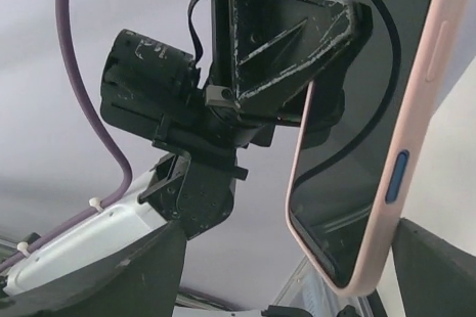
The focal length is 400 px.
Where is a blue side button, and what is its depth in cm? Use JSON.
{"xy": [403, 157], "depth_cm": 12.4}
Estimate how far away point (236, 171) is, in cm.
32.3
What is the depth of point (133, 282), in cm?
10.0
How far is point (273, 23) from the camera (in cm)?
20.6
